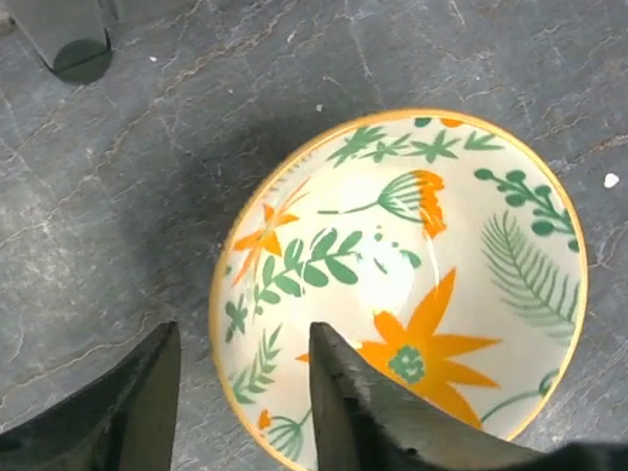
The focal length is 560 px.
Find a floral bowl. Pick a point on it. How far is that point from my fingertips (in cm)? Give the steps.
Where the fingertips would meet: pixel (242, 335), depth ≈ 14.9 cm
Floral bowl: pixel (415, 229), depth ≈ 19.7 cm
Forward = object depth - fingertip depth = 19.7 - 14.9 = 4.8 cm
Right of the fingertips ≈ 6.1 cm
Down from the fingertips ≈ -3.1 cm
Total distance = √(forward² + right² + down²) = √(4.8² + 6.1² + (-3.1)²) = 8.4 cm
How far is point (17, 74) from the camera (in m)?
0.185
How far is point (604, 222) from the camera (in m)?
0.242
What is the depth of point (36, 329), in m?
0.203
